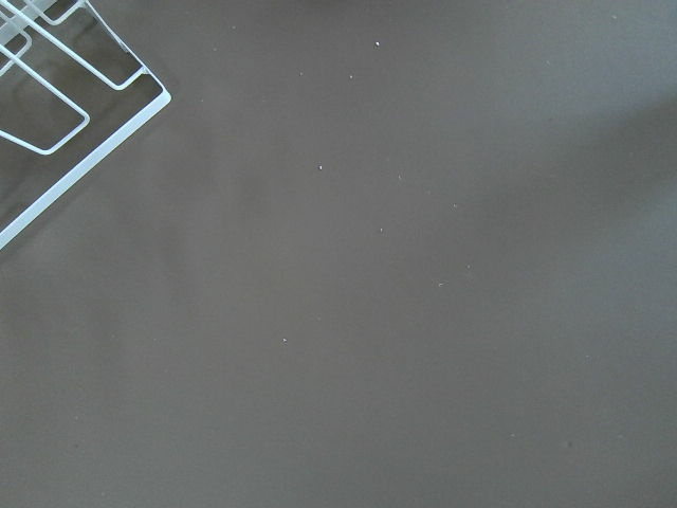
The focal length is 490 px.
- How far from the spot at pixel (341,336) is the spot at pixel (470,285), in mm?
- Approximately 102 mm.
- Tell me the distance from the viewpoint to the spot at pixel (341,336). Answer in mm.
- Roughly 359 mm from the viewpoint.
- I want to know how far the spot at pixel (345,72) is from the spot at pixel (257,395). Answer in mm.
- The distance is about 254 mm.
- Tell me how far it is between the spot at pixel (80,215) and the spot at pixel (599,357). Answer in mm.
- About 398 mm.
